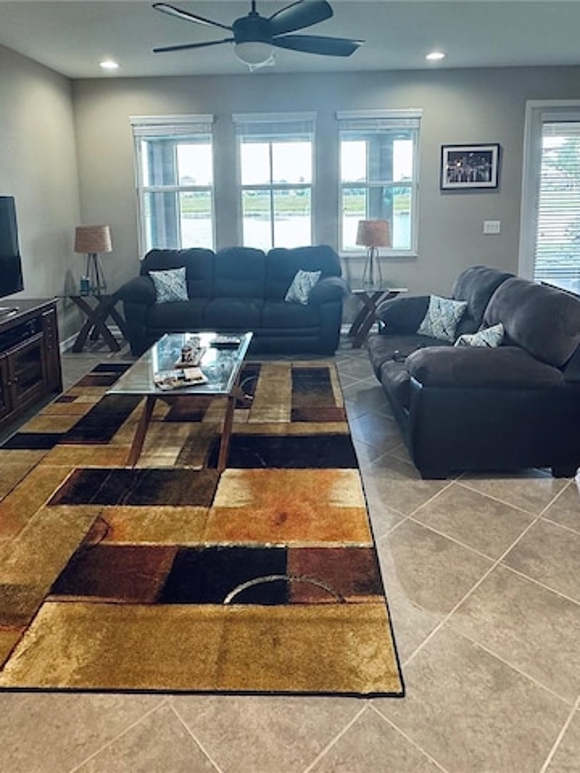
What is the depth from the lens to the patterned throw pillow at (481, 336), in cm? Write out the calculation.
Edge pixels: (454, 345), (504, 330)
True span across the view ≈ 29.6 cm
Apparent span = √((504 - 454)² + (345 - 330)²) = 52 px
Focal length ≈ 670 px
Distance from the camera = focal length × true span / apparent span = 670 × 29.6 / 52 = 381.4 cm
